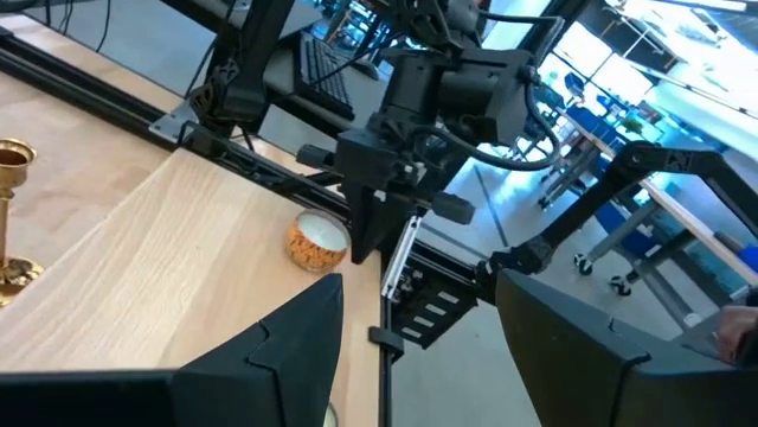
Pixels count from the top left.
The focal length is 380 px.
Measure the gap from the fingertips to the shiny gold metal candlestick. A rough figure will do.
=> 44 centimeters
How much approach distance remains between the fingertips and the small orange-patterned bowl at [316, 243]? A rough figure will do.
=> 23 centimeters
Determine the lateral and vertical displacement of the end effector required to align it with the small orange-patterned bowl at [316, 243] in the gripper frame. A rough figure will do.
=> 7 centimeters to the left, then 9 centimeters down
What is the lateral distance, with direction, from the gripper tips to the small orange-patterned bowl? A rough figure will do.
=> 7 centimeters to the left
